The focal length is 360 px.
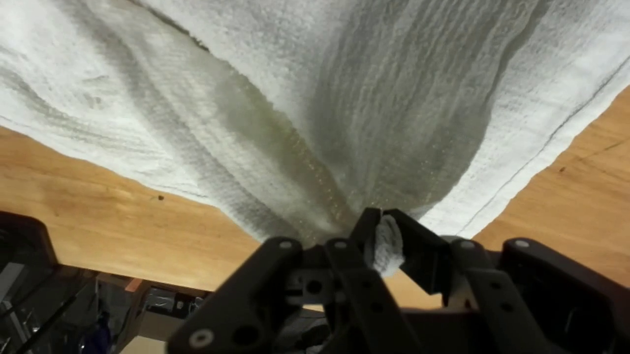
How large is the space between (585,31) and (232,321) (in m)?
0.204

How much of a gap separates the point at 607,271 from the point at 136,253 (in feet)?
1.474

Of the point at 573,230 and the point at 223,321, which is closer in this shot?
the point at 223,321

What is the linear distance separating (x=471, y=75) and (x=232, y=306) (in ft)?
0.531

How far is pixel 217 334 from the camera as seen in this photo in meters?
0.085

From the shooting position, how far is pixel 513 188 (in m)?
0.238

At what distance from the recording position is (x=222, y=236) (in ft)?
1.059

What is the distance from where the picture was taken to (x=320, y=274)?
0.386ft

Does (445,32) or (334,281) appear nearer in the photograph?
(334,281)

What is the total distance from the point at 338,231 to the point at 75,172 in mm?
208

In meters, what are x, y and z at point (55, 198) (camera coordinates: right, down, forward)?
(-0.209, 0.015, 0.290)

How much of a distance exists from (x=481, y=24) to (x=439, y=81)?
0.102 ft

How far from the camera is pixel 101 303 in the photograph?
7.187ft

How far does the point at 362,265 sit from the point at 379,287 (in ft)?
0.047

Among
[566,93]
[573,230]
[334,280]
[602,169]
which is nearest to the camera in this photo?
[334,280]

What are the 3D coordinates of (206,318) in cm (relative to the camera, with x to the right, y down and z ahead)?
(-2.7, 3.5, 9.0)

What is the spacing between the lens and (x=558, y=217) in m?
0.286

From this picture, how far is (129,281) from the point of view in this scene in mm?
1104

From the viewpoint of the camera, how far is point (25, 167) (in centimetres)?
26.5

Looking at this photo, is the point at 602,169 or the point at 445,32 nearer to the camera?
the point at 445,32

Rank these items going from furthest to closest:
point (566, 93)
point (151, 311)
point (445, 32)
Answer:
point (151, 311), point (566, 93), point (445, 32)

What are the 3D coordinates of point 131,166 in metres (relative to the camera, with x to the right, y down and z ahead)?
(-0.121, -0.009, 0.237)

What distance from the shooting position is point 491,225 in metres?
0.297
